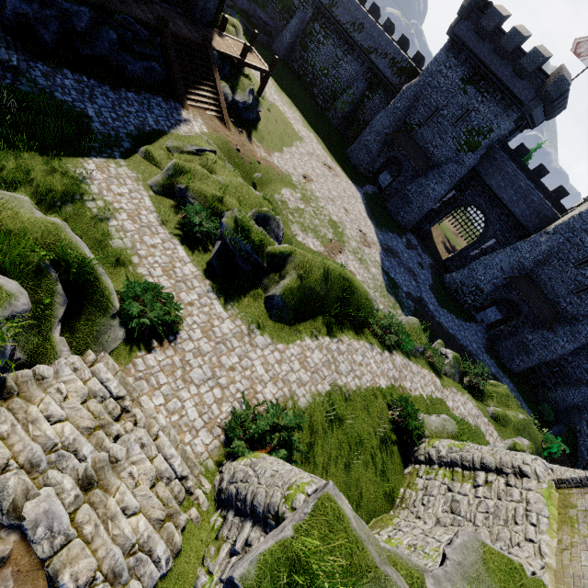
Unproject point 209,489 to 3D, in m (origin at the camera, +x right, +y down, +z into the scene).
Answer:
(-2.18, 5.00, 7.54)

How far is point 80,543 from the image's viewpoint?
190 inches

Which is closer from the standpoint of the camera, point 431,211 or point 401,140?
point 401,140

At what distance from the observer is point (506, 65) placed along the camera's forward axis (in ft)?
83.4

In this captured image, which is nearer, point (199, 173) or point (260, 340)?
point (260, 340)

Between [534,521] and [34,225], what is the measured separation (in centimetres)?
1496

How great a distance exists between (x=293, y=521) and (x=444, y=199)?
36.8 meters

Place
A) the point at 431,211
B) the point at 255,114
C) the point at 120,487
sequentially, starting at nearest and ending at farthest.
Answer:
the point at 120,487 → the point at 255,114 → the point at 431,211

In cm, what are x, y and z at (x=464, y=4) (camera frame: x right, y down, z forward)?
(1505, -2560, 2597)

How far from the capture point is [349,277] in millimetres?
15008

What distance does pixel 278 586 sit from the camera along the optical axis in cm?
398

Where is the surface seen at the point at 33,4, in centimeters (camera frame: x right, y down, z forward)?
(-1107, -1232, 1249)

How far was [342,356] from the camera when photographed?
1298 cm

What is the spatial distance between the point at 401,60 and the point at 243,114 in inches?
881

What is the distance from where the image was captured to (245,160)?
2061 centimetres

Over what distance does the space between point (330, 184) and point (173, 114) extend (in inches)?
617

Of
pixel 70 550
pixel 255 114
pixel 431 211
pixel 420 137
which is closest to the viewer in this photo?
pixel 70 550

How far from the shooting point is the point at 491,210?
3194cm

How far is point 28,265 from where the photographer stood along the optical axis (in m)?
6.50

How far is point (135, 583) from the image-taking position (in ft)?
16.6

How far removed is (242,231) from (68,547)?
1002cm

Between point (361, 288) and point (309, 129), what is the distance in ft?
82.7

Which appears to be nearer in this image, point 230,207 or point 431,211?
point 230,207
